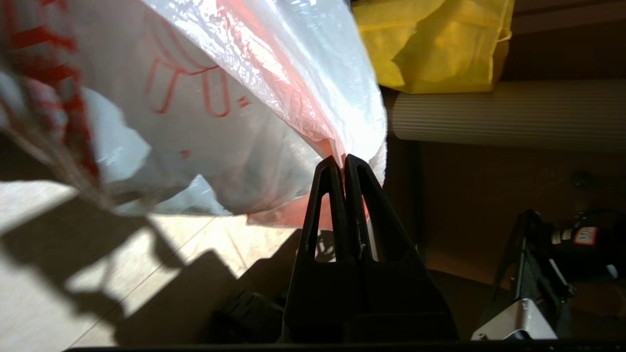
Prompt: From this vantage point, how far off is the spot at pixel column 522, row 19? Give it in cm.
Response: 76.9 centimetres or so.

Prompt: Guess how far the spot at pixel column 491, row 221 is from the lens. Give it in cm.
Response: Roughly 107.8 centimetres from the viewpoint.

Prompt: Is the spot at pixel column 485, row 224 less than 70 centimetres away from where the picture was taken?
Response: No

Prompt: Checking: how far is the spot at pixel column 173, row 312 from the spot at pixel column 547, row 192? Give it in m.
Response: Around 1.023 metres, point to point.

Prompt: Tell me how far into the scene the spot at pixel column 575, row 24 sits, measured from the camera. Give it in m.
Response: Close to 0.723 metres.

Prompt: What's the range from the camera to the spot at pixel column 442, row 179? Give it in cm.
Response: It's about 109.7 centimetres away.

